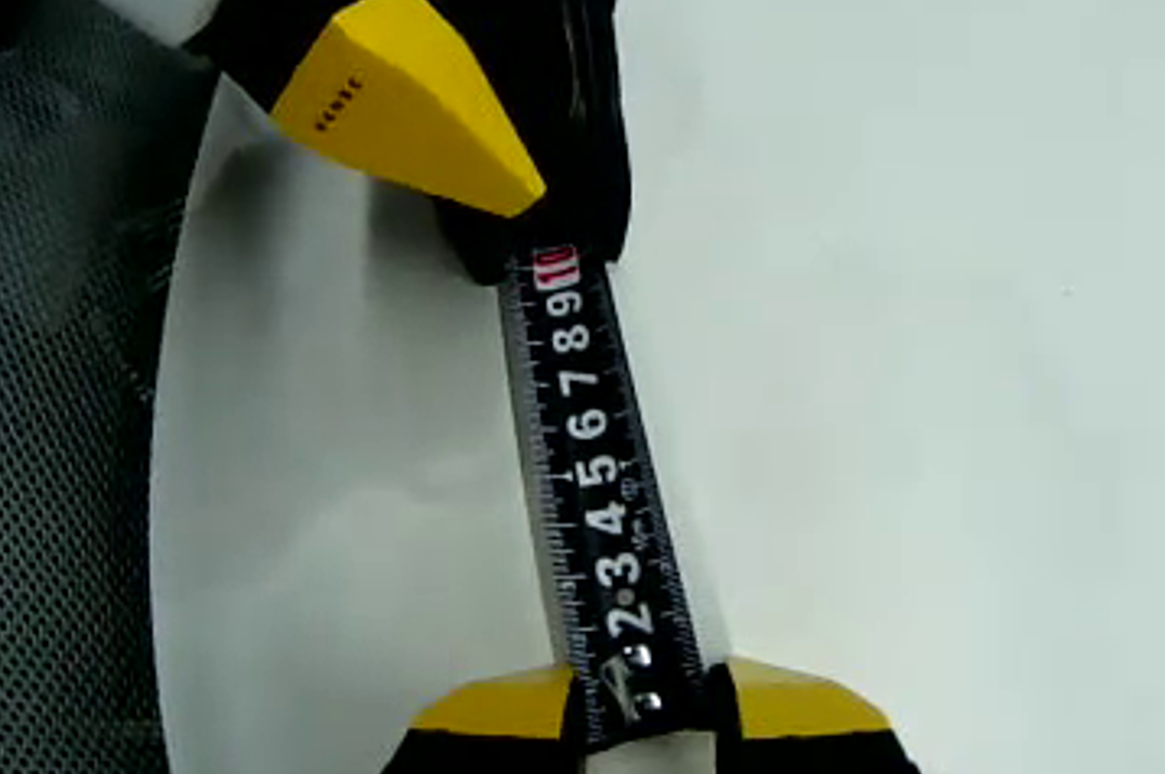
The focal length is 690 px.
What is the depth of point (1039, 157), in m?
0.180
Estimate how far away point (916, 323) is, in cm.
15.8
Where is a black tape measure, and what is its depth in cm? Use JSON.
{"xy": [610, 567], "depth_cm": 12.2}
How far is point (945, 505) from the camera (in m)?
0.139
